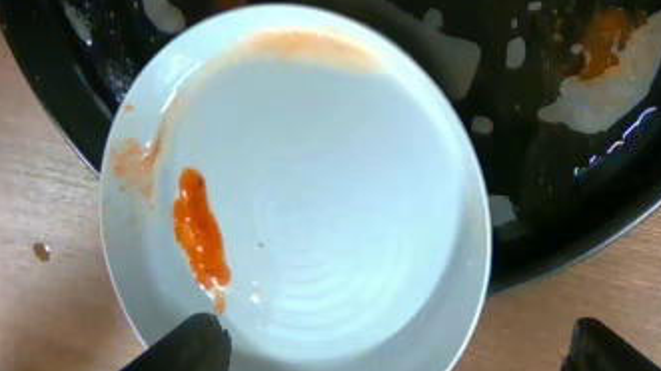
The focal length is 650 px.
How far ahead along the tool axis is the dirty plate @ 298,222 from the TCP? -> 6.9 in.
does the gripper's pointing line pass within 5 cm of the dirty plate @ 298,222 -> No.
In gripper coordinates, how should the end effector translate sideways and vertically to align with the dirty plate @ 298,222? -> 1.7 in left, 3.8 in down.
